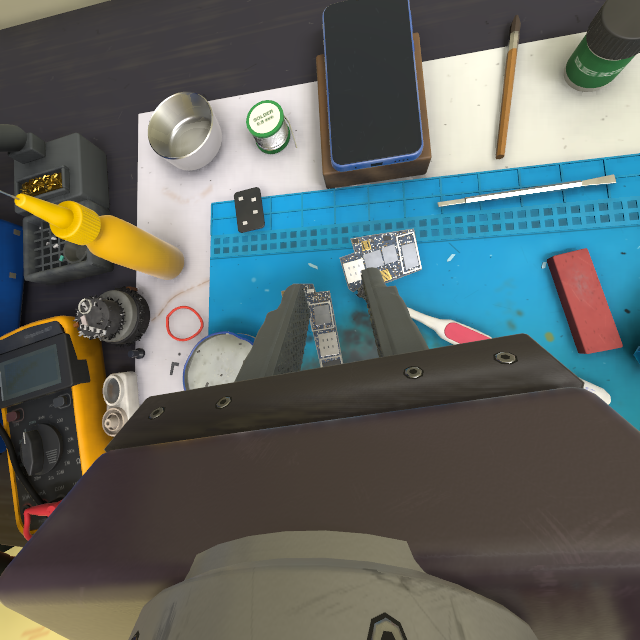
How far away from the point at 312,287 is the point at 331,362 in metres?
0.07

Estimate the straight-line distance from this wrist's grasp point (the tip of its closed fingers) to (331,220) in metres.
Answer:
0.09

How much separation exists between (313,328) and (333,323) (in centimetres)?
1.7

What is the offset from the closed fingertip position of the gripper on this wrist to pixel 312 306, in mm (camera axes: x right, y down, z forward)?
(-16, 7, 48)

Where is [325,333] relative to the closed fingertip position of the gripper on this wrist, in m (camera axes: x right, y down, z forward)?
(-0.005, 0.029, 0.042)

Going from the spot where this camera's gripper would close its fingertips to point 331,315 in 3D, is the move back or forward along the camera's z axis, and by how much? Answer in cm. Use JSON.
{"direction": "forward", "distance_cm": 4.3}

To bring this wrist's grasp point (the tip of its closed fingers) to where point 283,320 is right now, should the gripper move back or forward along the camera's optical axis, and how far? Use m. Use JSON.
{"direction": "back", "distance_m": 0.047}

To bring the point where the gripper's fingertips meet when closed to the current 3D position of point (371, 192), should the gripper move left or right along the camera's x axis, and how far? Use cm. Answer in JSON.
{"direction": "right", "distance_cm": 3.4}

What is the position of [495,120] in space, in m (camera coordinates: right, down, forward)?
(0.144, -0.163, 0.226)

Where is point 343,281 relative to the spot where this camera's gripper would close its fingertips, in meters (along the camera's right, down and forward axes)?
(0.010, -0.014, 0.046)

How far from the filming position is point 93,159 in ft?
0.90

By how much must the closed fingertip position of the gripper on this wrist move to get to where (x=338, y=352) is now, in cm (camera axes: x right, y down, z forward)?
(0.5, 4.4, 3.9)

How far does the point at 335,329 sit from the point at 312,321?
0.02 metres

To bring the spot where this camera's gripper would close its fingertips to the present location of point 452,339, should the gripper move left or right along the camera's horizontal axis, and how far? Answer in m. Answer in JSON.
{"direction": "right", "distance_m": 0.088}

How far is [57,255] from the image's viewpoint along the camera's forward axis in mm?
271

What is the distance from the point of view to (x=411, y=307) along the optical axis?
0.22 metres

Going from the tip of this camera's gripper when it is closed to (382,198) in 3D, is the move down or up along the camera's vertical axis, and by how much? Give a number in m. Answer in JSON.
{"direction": "up", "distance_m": 0.084}

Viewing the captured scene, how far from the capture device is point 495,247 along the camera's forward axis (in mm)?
213

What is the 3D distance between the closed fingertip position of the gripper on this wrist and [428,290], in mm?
84

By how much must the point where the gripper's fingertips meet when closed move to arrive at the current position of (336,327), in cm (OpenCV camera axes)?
(0.4, 2.4, 4.3)
